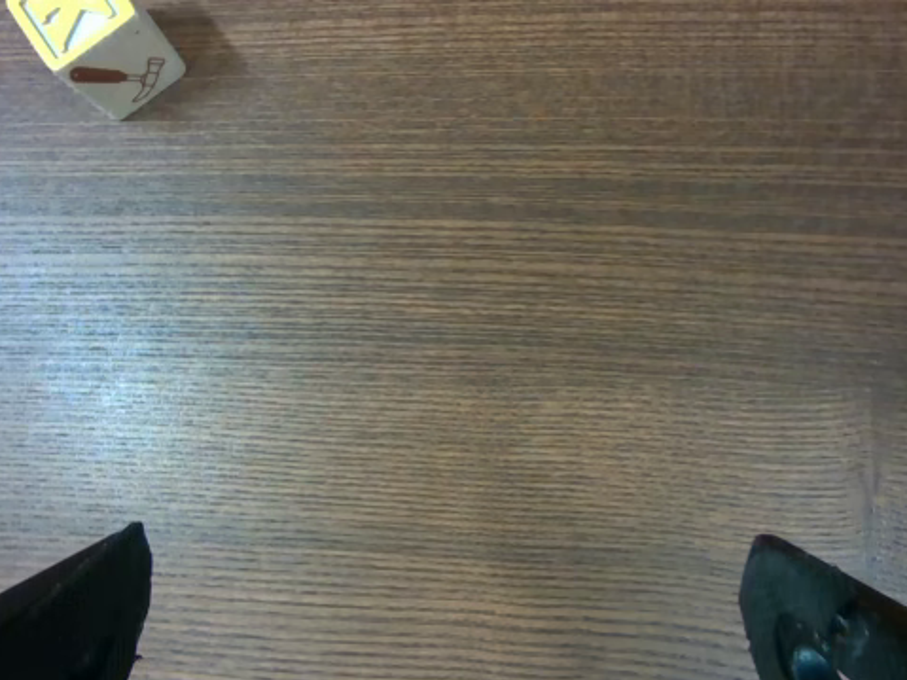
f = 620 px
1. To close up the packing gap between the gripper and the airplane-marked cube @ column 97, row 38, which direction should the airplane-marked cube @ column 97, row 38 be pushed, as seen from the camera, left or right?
right
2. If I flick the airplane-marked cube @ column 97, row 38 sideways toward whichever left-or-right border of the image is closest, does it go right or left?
left
